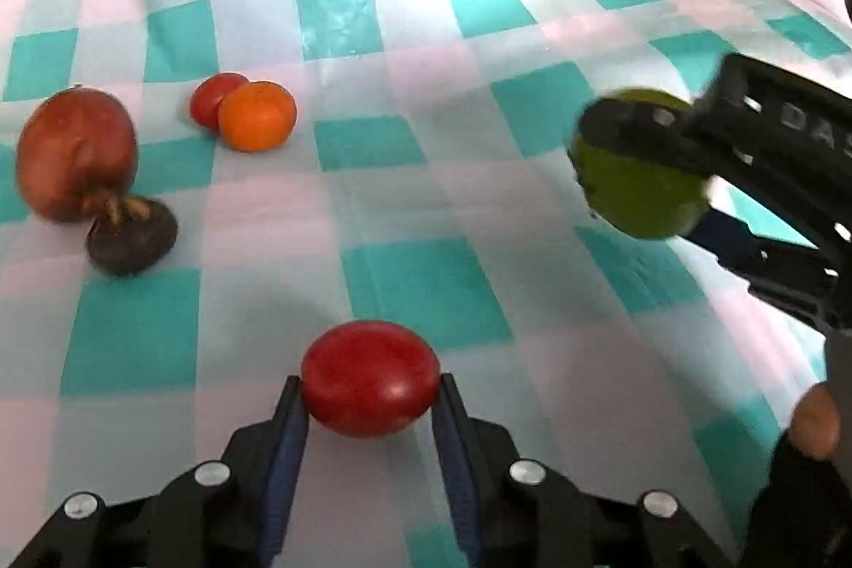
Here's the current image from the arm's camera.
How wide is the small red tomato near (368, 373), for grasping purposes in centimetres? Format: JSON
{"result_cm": 3.5}
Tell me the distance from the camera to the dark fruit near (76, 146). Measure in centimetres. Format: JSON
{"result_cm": 15.8}
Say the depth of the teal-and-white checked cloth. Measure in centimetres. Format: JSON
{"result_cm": 28.6}
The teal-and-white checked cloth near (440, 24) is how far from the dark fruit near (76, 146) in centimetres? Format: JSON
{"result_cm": 25.3}
